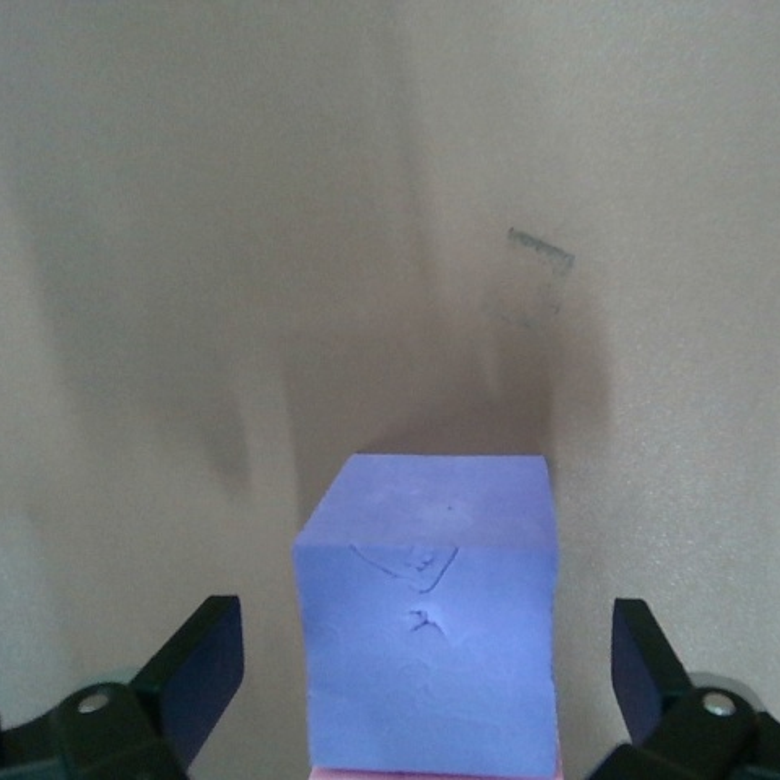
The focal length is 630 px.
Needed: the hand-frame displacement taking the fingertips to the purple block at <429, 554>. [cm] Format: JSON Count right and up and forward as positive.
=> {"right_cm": 0.2, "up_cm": 3.1, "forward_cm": -2.6}
